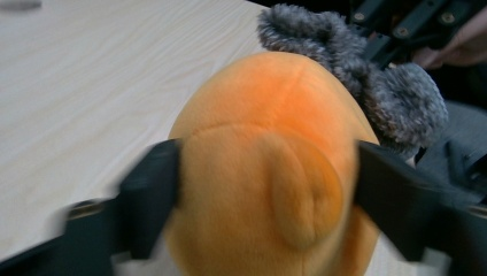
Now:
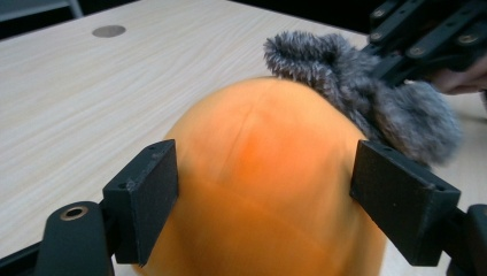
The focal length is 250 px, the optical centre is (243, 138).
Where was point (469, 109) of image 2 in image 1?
hidden
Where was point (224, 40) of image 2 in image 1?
[160, 22]
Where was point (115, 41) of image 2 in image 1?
[26, 18]
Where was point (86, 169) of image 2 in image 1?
out of view
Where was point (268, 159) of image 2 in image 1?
hidden
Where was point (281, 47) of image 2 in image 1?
moved
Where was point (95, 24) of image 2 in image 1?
out of view
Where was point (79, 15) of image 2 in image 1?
out of view
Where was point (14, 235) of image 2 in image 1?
out of view
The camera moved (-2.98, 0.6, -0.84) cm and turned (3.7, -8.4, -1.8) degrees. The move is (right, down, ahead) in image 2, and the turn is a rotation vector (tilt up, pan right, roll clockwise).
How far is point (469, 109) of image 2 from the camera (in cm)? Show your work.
Same point in image 1: hidden, so can't triangulate
Estimated depth ≈ 28.1 cm
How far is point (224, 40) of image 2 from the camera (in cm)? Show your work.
Same point in image 1: (160, 22)
Lens distortion: small
Corrected for the turn = (160, 22) rotated by (-3.7, 8.4, 1.8) degrees = (204, 43)
Parallax in x = 204 - 224 = -20 px
Pixels from centre = 204 - 243 = -39 px
Depth = (focal length * move right - pixels from centre * move ahead) / parallax = (250 * (-2.98) - (-39) * (-0.84)) / (-20) = (-745 - 32.76) / (-20) = -777.76 / (-20) = 38.9 cm
